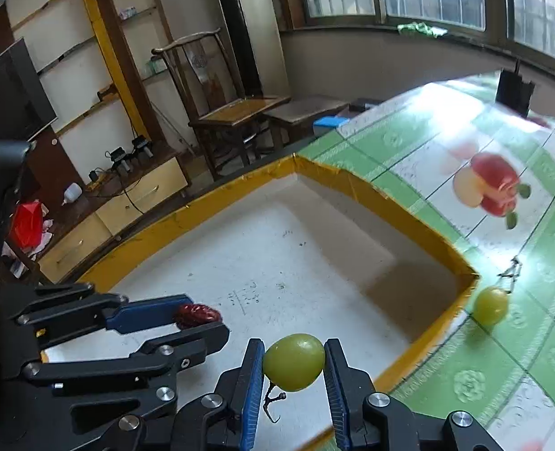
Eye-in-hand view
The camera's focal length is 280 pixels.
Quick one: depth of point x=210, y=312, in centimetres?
About 15.0 centimetres
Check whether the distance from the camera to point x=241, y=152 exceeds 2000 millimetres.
Nope
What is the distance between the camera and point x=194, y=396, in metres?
About 0.143 metres
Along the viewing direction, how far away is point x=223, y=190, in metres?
About 0.229 metres
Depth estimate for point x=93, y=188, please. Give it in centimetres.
About 157.8 centimetres
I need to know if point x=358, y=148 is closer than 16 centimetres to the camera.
Nope
